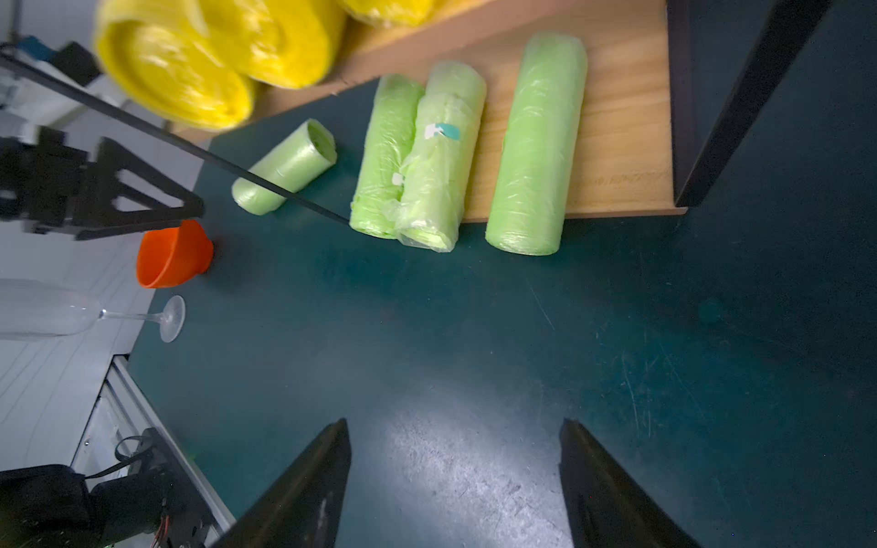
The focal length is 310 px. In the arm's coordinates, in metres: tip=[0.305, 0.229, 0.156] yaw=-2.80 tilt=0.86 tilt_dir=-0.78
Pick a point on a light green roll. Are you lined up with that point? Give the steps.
Light green roll: pixel (436, 164)
Where the gripper would land, going straight down: (544, 402)
Offset right in the image: about -0.054 m
Offset up in the image: about 0.159 m
Image right, in the arm's axes = (cos(yaw), sin(yaw)) = (cos(-2.80), sin(-2.80)) = (-0.942, -0.335)
Image up, in the arm's axes = (-sin(yaw), cos(yaw)) = (0.335, -0.942)
Move = offset right * image right + offset up * image up = -0.054 * (-0.942, -0.335) + 0.159 * (0.335, -0.942) = (0.104, -0.132) m
New position = tip + move = (0.305, 0.229) + (0.104, -0.132) = (0.409, 0.097) m
Length of the move = sqrt(0.104^2 + (-0.132)^2) = 0.168 m
Lined up (within 0.02 m)? 0.168 >= 0.02, so no
